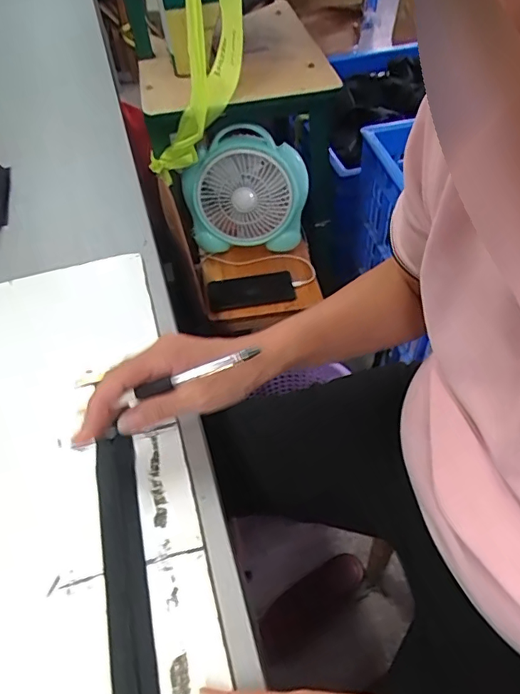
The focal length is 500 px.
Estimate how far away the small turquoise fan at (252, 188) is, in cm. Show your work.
Edges: (243, 122), (243, 247)
Real size ≈ 25.0 cm
Size in pixels = 247 - 122 = 125 px
Depth = focal length · real size / size in pixels = 500 · 25.0 / 125 = 100.0 cm
